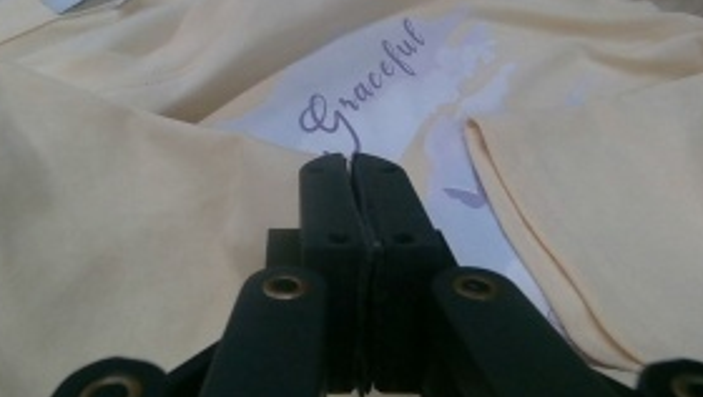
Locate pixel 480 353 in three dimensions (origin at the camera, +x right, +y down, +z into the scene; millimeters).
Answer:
(14, 17, 64)

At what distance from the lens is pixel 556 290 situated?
18.9 centimetres

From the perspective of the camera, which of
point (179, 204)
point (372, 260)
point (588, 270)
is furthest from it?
point (588, 270)

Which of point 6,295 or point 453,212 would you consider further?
point 453,212

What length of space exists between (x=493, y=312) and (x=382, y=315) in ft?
0.054

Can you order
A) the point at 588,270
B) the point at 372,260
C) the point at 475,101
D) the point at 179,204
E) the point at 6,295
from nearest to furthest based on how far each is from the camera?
the point at 372,260 → the point at 6,295 → the point at 179,204 → the point at 588,270 → the point at 475,101

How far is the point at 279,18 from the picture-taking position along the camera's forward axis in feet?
0.699

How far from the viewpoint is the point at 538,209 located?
0.671ft

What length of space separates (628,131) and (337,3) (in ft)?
0.423

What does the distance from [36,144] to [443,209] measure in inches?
5.37

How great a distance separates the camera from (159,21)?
7.95 inches

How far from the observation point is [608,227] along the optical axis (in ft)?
0.674

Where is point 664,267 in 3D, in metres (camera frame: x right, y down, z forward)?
(0.107, 0.023, 0.201)

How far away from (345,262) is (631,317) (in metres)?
0.144

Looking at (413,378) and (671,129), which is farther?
(671,129)

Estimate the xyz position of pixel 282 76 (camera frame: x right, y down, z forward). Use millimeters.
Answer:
(-28, -49, 217)

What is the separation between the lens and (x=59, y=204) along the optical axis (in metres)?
0.152

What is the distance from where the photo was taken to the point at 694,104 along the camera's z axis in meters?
0.231

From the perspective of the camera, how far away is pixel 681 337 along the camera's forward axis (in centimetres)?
18.8

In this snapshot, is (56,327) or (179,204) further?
(179,204)

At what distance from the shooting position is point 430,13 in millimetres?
252

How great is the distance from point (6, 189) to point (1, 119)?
0.085ft

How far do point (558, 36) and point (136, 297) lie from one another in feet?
0.702
